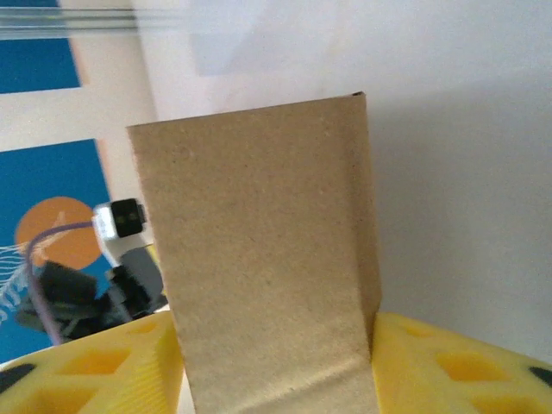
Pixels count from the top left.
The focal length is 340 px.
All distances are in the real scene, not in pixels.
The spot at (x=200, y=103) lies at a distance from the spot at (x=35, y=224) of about fifty-three centimetres.
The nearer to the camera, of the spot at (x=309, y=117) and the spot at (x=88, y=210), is the spot at (x=309, y=117).
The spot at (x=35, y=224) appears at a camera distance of sixty-nine centimetres.
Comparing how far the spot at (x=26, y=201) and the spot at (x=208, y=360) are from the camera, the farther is the spot at (x=26, y=201).
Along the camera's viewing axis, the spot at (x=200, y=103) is thirty-seven centimetres out.
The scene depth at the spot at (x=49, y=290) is thirty-six centimetres.
